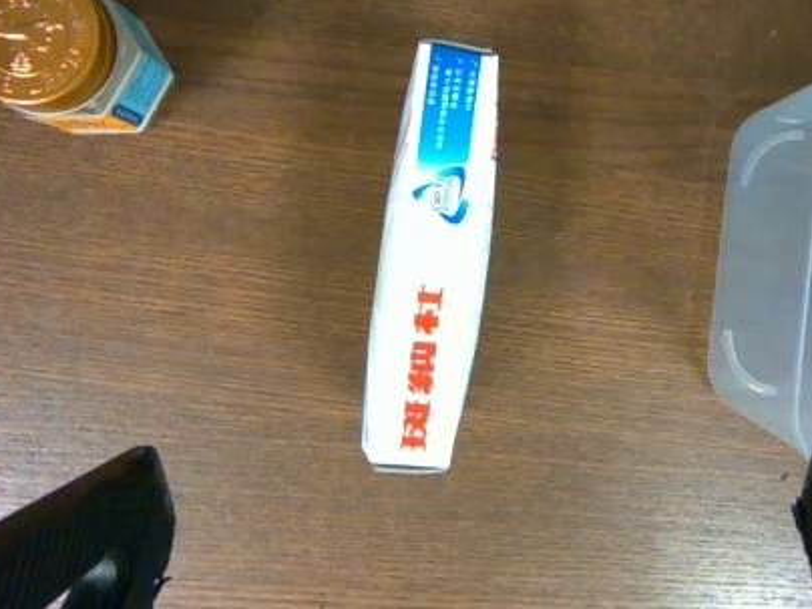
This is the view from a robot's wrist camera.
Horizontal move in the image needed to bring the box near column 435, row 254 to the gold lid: left.
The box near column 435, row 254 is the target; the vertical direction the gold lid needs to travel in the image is down.
